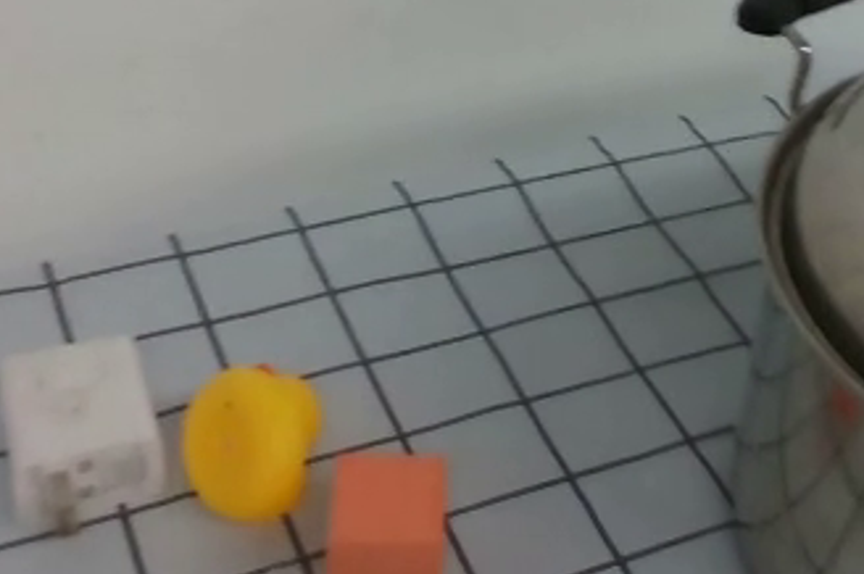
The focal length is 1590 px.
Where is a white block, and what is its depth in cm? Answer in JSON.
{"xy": [85, 448], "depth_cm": 51.3}
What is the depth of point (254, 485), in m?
0.52
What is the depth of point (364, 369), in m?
0.60
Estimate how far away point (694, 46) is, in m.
0.73
